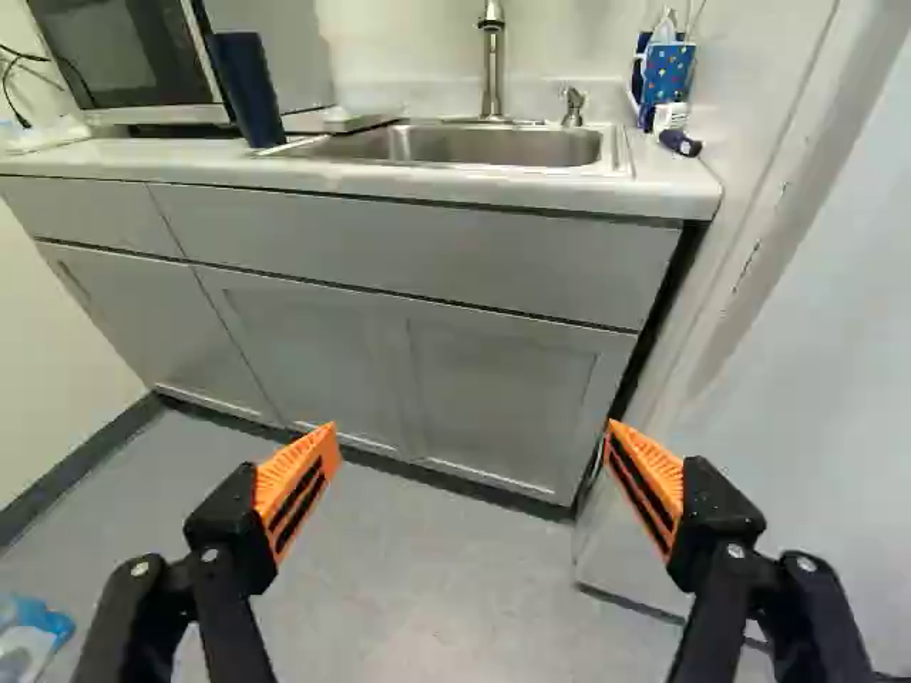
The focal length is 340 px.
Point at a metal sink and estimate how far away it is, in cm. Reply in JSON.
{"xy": [470, 144], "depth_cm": 81.1}
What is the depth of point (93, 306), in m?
0.949
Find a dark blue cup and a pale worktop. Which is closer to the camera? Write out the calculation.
Dark blue cup: pixel (245, 87), depth ≈ 55.0 cm
Pale worktop: pixel (426, 182), depth ≈ 45.5 cm
Depths: 45.5 < 55.0
Answer: pale worktop
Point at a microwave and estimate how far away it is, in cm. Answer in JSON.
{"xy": [124, 56], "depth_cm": 64.6}
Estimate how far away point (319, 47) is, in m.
0.855
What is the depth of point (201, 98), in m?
0.664
